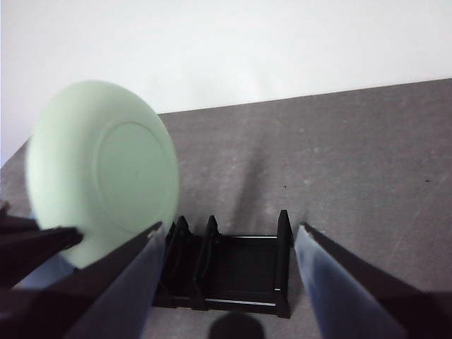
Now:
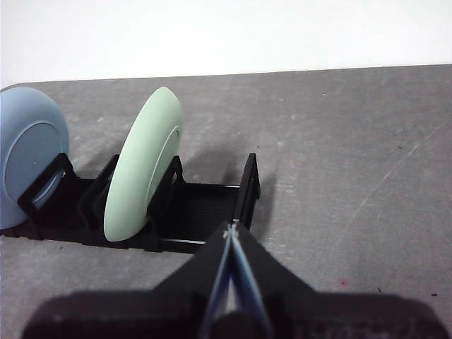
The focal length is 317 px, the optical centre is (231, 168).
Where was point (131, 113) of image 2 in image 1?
hidden
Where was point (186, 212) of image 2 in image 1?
[226, 266]
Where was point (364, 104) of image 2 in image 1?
[386, 130]
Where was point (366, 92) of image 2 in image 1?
[387, 116]
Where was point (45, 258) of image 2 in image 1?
hidden
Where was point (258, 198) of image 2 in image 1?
[293, 246]
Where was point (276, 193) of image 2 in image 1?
hidden
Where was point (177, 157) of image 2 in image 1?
[213, 216]
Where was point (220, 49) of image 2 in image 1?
[236, 81]
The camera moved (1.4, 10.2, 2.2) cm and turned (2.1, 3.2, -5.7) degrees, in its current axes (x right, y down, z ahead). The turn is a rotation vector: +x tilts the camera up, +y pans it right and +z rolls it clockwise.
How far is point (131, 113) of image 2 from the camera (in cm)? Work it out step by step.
Same point in image 1: hidden, so can't triangulate
Depth by eye ≈ 71.7 cm
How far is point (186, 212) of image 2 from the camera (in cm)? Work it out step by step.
Same point in image 1: (226, 266)
Lens distortion: small
Without the rotation = (226, 266) rotated by (-2.1, -3.2, 5.7) degrees = (198, 277)
Parallax in y = 277 - 212 = 65 px
Pixels from centre = 277 - 168 = 109 px
Depth = (focal length × move down - pixels from centre × move ahead) / parallax = (317 × 10.2 - 109 × 2.2) / 65 = (3233.4 - 239.8) / 65 = 2993.6 / 65 = 46.1 cm
